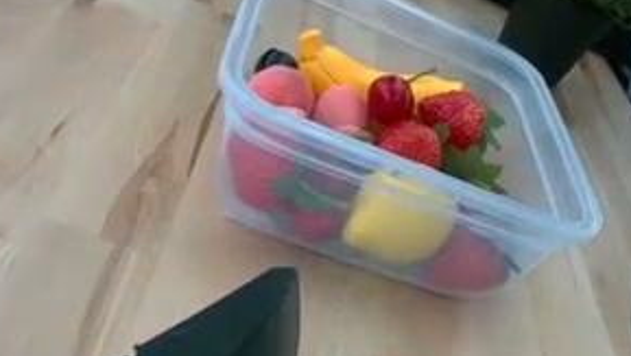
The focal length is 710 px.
How far off is point (239, 132) from whoever took this picture (cm)? Leave out the unit.
26.9
Distance of point (14, 81) relative to point (575, 199) (cm)? Leave out the unit.
24.5
Which is the far one, point (575, 199) or point (280, 16)?
point (280, 16)
the depth at point (551, 134) (cm)? Leave out the unit.
34.6
What's the depth to point (42, 79) (cm)? Leave out the unit.
31.6
What's the distance from my viewpoint to point (25, 343) (cm)? Leave out the unit.
22.0
Give an estimate of the distance between point (239, 132) and point (25, 343). Answer in cm. Leave out the unit.
10.0
